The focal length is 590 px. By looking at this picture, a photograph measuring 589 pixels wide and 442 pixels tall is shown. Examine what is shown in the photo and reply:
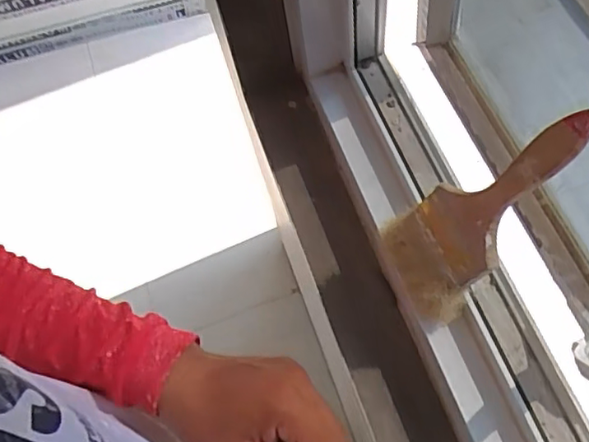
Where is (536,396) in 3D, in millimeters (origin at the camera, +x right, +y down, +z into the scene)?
(171, 123, 411)

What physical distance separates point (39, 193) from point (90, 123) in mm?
313

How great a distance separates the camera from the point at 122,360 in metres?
0.394

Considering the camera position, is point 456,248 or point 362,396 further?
point 362,396

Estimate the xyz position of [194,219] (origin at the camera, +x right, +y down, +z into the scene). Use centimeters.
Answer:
(-33.7, -0.8, 206.3)

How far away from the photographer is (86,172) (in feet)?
6.661

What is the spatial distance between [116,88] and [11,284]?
1561 mm

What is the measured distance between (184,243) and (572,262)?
5.842ft

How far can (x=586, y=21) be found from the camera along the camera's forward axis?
5.315 feet

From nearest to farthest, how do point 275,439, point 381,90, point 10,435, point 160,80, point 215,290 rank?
point 10,435 < point 275,439 < point 381,90 < point 215,290 < point 160,80

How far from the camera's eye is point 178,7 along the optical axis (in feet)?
6.031

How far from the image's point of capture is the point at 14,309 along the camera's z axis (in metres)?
0.412

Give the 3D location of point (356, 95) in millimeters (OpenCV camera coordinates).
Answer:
(56, -111, 519)

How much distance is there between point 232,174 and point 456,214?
1.616 m

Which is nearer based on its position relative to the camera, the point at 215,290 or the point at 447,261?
the point at 447,261

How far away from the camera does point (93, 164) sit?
6.638 feet

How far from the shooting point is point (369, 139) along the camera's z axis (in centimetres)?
51.5

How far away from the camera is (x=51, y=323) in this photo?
41.2 cm

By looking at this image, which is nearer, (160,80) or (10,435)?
(10,435)

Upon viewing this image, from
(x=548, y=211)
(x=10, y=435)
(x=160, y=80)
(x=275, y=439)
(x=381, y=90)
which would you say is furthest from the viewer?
(x=160, y=80)

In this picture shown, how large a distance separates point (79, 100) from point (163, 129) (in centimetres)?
26.6

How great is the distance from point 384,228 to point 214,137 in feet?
5.070

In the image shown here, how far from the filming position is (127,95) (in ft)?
6.191
